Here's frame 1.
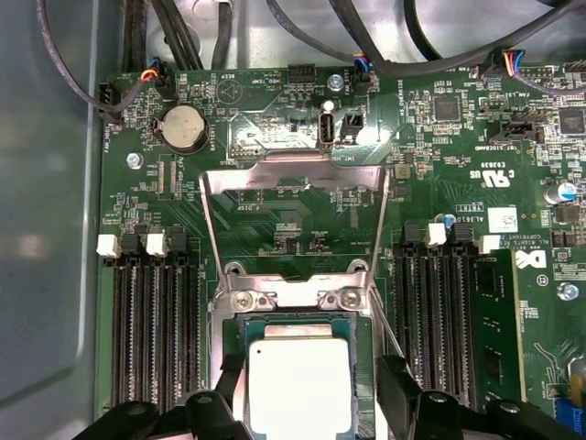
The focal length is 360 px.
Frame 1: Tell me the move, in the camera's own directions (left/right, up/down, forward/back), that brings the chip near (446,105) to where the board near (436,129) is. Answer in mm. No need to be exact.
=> 5 mm to the left, 11 mm down and 1 mm back
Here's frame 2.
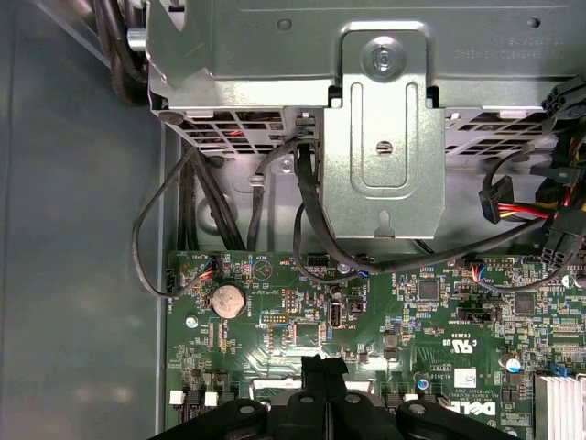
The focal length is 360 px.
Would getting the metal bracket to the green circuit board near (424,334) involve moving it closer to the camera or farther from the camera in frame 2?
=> farther
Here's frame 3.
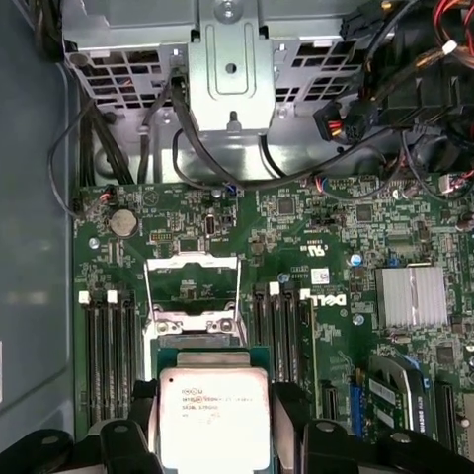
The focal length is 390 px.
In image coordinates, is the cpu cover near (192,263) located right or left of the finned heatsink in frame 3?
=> left
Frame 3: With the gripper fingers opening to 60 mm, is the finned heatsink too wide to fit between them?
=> no
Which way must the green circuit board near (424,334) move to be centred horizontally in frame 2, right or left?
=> left
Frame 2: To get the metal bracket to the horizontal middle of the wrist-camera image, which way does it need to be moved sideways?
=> left
